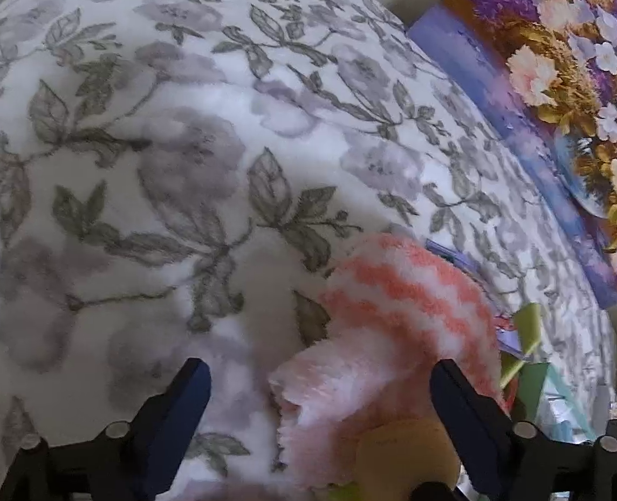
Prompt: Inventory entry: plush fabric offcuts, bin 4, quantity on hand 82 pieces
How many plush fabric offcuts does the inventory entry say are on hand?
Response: 82 pieces

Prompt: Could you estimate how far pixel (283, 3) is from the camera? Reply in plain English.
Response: Its depth is about 0.265 metres.

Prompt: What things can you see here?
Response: A floral fabric, a fuzzy pink item, a tan rounded object, some green and purple items, a colourful flower picture and a black two-fingered gripper.

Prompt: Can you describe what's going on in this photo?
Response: A dark gripper with two fingers reaches in from the bottom of the frame over a pale fabric printed with grey flowers and leaves. Near its fingers lies a fuzzy pink item, partly striped, with a tan rounded object in front of it and a few green and purple items beside it. A colourful picture of flowers on a purple and blue background fills the upper right corner.

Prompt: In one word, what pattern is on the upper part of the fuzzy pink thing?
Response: Stripes

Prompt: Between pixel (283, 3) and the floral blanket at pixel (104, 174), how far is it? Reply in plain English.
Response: The distance is about 0.253 metres.

